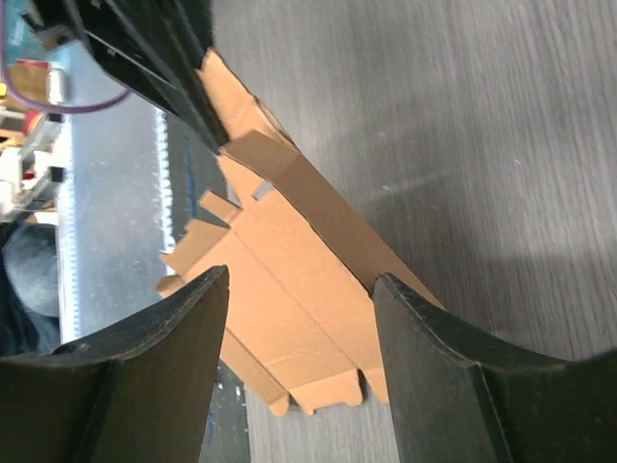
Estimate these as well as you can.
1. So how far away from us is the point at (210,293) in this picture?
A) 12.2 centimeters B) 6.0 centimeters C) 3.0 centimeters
A) 12.2 centimeters
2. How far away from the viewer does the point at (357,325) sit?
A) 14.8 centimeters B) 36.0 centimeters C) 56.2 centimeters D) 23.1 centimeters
D) 23.1 centimeters
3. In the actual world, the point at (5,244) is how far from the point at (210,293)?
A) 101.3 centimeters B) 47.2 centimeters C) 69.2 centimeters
A) 101.3 centimeters
